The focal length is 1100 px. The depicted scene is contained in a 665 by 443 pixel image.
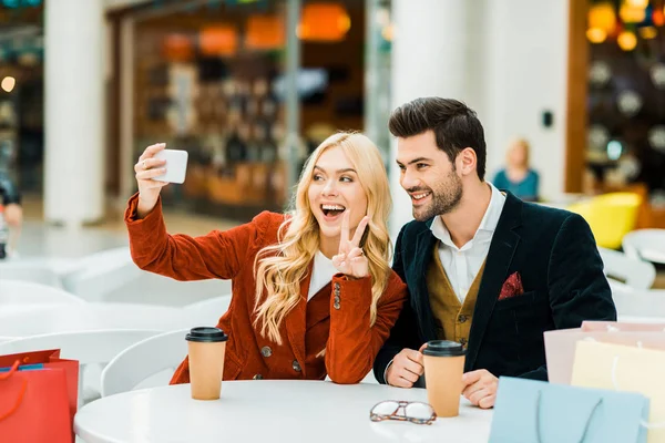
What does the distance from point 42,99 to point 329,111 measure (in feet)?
28.6

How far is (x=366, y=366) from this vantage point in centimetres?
252

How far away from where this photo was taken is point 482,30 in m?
8.70

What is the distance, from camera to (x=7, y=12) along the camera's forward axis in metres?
19.3

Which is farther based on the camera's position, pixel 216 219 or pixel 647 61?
pixel 216 219

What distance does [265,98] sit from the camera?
1661 cm

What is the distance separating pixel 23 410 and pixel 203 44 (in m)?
16.9

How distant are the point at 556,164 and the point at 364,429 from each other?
29.9ft

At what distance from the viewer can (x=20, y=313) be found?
3.87 metres

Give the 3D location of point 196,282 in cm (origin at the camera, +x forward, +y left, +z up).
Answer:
(966, 119, -54)

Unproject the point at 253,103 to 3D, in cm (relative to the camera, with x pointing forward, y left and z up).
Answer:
(1694, 122, 182)

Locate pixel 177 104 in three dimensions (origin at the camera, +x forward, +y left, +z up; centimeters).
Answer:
(1953, 275, 208)

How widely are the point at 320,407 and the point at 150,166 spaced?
667mm

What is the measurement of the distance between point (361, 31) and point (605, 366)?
13.7 meters

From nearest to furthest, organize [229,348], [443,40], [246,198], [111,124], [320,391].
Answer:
[320,391] < [229,348] < [443,40] < [246,198] < [111,124]

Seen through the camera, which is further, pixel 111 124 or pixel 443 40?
pixel 111 124

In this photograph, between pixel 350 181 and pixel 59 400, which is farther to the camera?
pixel 350 181

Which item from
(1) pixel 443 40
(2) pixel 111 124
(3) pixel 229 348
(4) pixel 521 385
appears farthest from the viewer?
(2) pixel 111 124

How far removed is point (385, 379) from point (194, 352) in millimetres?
552

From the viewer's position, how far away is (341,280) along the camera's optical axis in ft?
8.20

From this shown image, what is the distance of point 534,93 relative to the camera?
1082 centimetres

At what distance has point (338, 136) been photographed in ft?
9.30

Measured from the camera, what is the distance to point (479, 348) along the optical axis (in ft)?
8.63
